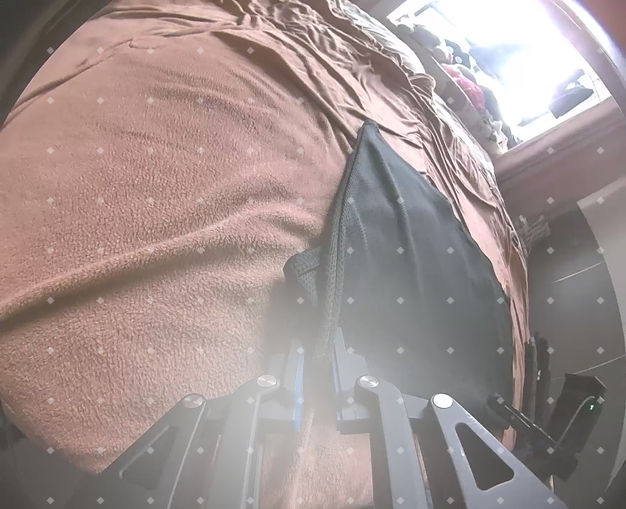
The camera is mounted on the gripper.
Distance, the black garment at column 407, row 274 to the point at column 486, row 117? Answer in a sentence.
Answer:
The vector from the black garment at column 407, row 274 to the point at column 486, row 117 has a length of 68.3 in.
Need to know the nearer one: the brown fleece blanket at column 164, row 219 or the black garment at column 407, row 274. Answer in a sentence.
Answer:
Looking at the brown fleece blanket at column 164, row 219 and the black garment at column 407, row 274, what sits nearer the lens is the brown fleece blanket.
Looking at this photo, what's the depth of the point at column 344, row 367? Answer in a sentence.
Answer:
The camera's distance to the point at column 344, row 367 comes out to 3.3 in.
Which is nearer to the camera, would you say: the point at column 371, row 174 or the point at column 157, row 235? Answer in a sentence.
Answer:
In the depth comparison of the point at column 371, row 174 and the point at column 157, row 235, the closer one is the point at column 157, row 235.
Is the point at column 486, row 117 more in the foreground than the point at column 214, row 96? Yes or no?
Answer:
No.
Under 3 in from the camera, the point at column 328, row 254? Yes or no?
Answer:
No.
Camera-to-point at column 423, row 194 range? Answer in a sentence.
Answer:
The estimated depth of the point at column 423, row 194 from the camera is 10.2 in.
